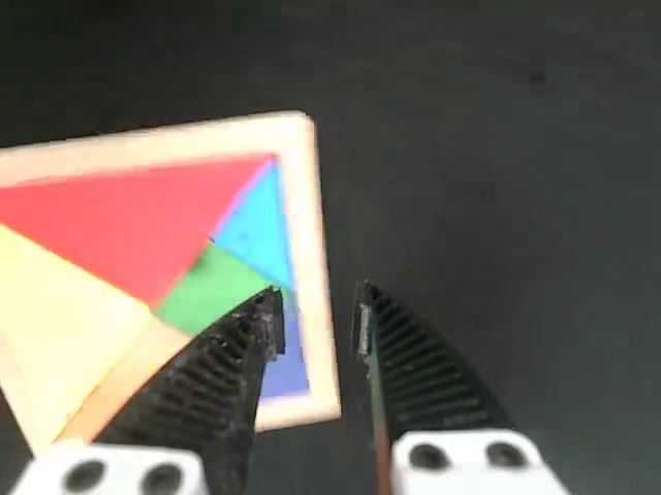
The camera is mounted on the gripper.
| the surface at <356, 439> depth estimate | 21.5 cm. |
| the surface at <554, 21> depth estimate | 16.2 cm. |
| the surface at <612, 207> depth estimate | 19.3 cm. |
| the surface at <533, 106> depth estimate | 17.2 cm. |
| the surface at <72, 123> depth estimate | 14.8 cm. |
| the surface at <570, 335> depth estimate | 21.5 cm. |
